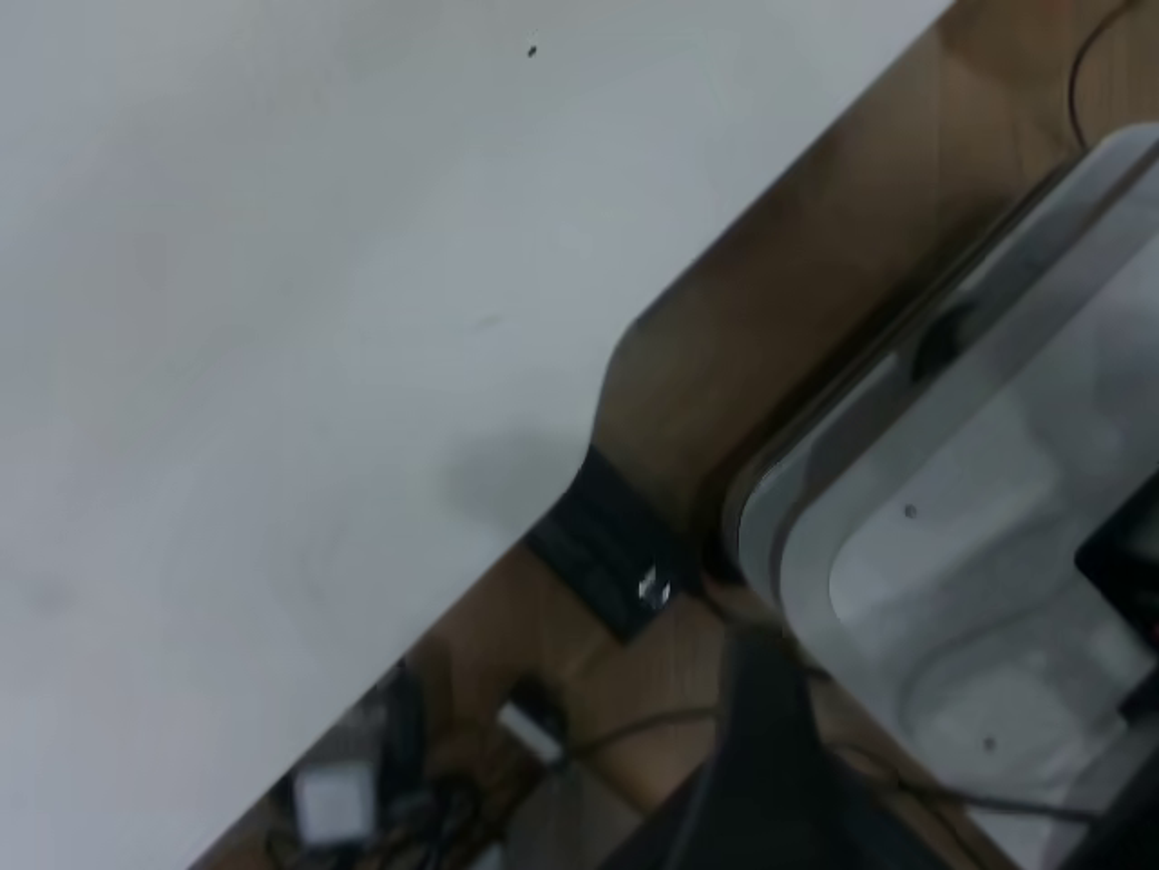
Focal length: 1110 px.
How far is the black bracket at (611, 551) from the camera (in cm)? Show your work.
Physical span ≈ 11.9 cm
Edge pixels: (572, 590), (654, 510)
Apparent span = √((654 − 572)² + (590 − 510)²) = 115 px
Depth = focal length × physical span ÷ apparent span = 1110 × 11.9 ÷ 115 = 114.9 cm
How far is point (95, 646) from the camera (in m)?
0.380
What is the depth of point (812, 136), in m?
0.381
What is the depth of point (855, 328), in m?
1.183
